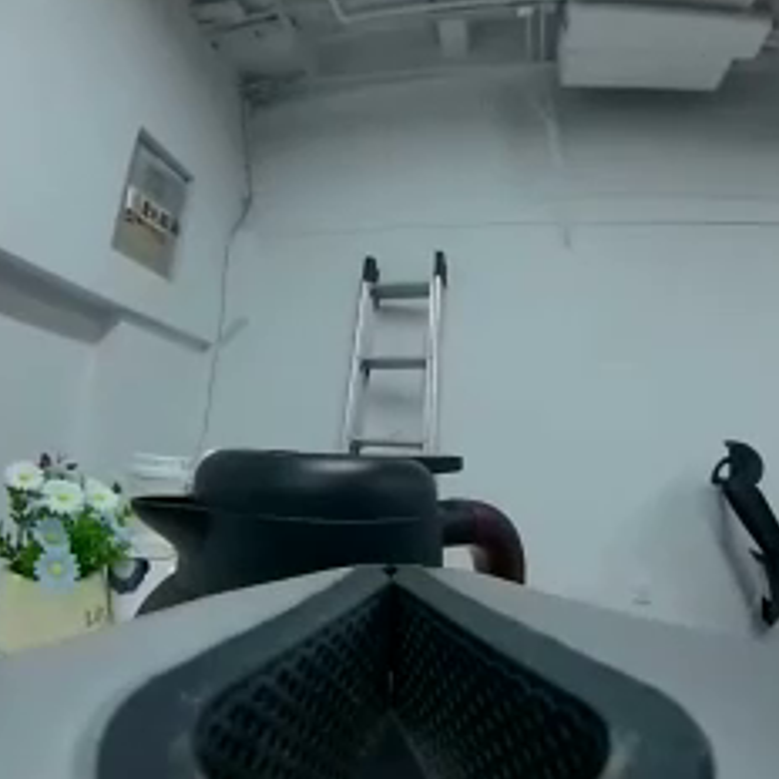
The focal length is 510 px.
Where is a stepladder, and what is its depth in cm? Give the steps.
Pixel: (394, 340)
Edges: (349, 353), (436, 355)
Size in the image = sqrt((436 - 349)**2 + (355 - 353)**2) = 87 px
Real size ~ 40.5 cm
Depth = focal length * real size / size in the image = 510 * 40.5 / 87 = 237.4 cm
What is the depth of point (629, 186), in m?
2.47
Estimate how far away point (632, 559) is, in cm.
200.2
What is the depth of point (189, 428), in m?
2.38
